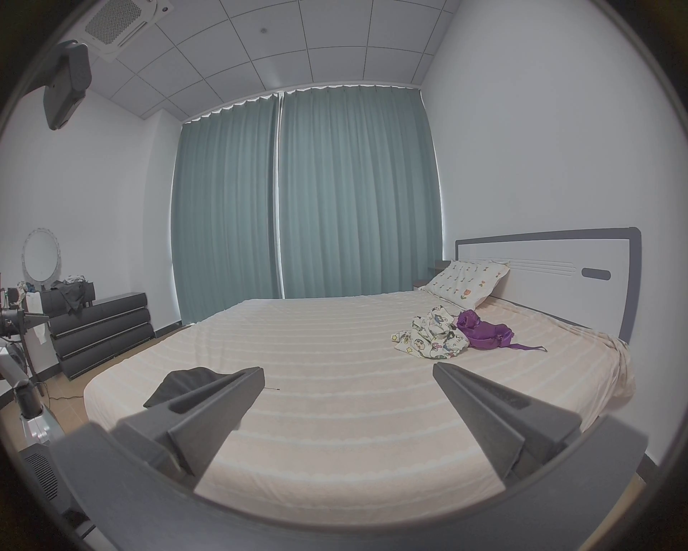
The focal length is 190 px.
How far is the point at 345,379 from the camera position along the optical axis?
0.510 meters

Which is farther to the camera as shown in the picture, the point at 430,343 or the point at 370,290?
the point at 370,290

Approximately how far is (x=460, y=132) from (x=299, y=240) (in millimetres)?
1894

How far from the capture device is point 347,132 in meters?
1.773

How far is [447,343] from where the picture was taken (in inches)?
22.91

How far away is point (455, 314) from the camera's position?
3.089 ft

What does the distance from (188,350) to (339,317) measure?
80.7 centimetres

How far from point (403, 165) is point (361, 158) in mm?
471

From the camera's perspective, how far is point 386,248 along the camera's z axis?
6.294 ft

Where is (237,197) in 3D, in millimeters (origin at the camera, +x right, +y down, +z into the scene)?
(-1213, -889, 1841)

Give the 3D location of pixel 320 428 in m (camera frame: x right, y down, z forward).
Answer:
(-0.051, 0.332, 0.335)

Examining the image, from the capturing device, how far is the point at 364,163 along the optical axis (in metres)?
1.804

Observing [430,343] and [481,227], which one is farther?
[481,227]

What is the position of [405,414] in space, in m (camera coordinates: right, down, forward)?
(0.144, 0.321, 0.357)

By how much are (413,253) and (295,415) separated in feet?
6.191

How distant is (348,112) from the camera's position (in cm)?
174.4

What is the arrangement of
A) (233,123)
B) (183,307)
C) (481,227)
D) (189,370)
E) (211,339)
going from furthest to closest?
(183,307), (233,123), (481,227), (211,339), (189,370)

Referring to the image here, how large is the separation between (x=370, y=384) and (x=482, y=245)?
4.391ft

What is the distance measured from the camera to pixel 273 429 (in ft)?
1.058

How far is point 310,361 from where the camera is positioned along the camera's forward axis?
622mm

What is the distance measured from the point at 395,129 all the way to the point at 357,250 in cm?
149.0

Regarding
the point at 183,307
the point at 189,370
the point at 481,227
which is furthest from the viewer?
the point at 183,307

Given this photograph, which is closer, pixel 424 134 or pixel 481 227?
pixel 481 227
